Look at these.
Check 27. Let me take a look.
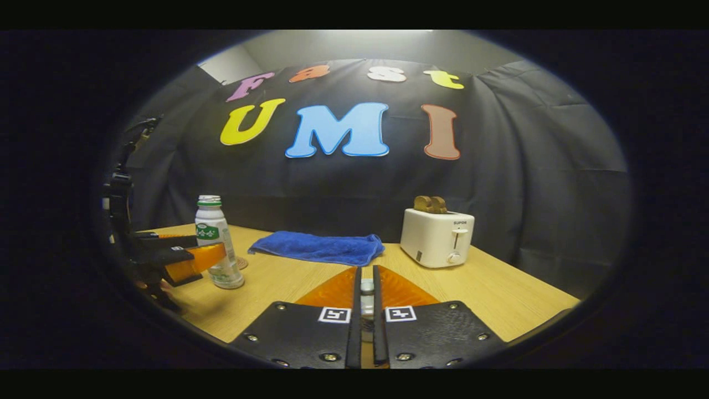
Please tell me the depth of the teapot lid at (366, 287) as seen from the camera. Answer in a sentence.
The photo places the teapot lid at (366, 287) at a depth of 0.108 metres.
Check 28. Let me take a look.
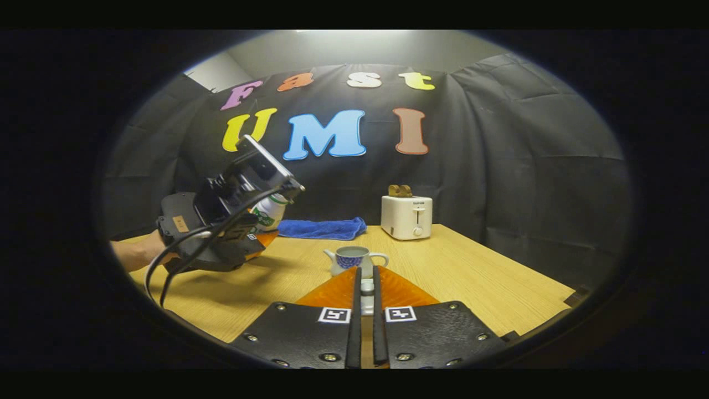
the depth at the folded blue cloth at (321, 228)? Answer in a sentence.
The folded blue cloth at (321, 228) appears at a camera distance of 0.584 metres.
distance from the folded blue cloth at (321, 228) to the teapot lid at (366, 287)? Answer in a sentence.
The distance from the folded blue cloth at (321, 228) to the teapot lid at (366, 287) is 0.493 metres.
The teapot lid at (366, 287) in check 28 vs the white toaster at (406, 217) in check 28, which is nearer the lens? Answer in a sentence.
Looking at the teapot lid at (366, 287) in check 28 and the white toaster at (406, 217) in check 28, what sits nearer the lens is the teapot lid.
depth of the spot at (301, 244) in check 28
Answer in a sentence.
Along the camera's viewing axis, the spot at (301, 244) in check 28 is 0.489 metres out.
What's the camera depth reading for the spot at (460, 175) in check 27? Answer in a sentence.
From where the picture was taken, the spot at (460, 175) in check 27 is about 0.555 metres away.
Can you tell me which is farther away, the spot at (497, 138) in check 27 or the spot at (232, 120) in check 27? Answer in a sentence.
Measured from the camera, the farther of the spot at (497, 138) in check 27 and the spot at (232, 120) in check 27 is the spot at (232, 120) in check 27.
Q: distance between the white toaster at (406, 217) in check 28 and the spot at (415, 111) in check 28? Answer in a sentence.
Between the white toaster at (406, 217) in check 28 and the spot at (415, 111) in check 28, the distance is 0.592 metres.
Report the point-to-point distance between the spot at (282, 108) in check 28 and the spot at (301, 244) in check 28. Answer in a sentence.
As the crow flies, the spot at (282, 108) in check 28 to the spot at (301, 244) in check 28 is 0.783 metres.
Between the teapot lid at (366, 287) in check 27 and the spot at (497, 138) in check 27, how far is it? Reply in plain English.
Straight-line distance, the spot at (497, 138) in check 27 to the teapot lid at (366, 287) in check 27: 0.741 metres.
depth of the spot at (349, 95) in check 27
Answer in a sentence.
The spot at (349, 95) in check 27 is at a depth of 0.596 metres.
